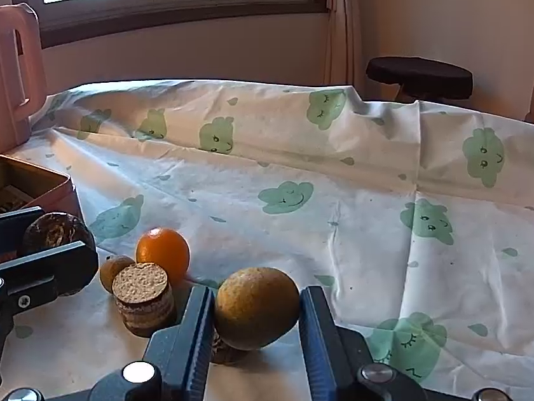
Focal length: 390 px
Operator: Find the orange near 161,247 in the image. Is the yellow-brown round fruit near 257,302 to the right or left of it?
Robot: right
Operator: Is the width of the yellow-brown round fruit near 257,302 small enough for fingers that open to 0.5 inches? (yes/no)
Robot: No.
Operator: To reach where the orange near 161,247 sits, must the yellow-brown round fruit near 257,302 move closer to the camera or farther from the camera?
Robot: farther
